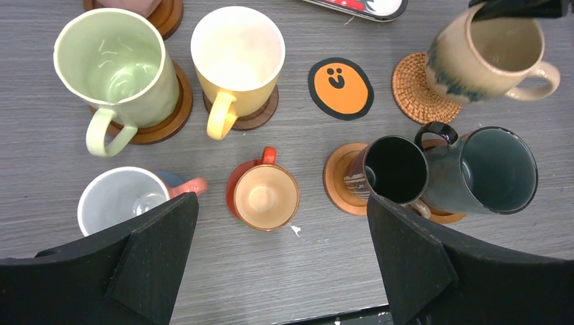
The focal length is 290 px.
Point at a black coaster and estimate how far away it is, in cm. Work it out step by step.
Pixel: (340, 89)
Opposite edges: (325, 59), (355, 118)
Apparent size = √((355 - 325)² + (118 - 59)²) = 66 px
Physical size ≈ 8.8 cm
Distance = focal length × physical size / apparent size = 290 × 8.8 / 66 = 38.7 cm
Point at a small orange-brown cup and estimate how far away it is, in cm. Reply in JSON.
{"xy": [266, 196], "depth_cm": 28.4}
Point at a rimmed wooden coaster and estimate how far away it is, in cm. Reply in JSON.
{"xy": [172, 122], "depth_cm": 32.7}
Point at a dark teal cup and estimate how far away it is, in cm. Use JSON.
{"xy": [497, 170], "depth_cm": 33.6}
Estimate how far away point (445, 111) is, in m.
0.398
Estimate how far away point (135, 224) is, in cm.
9.9
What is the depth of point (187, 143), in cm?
33.6
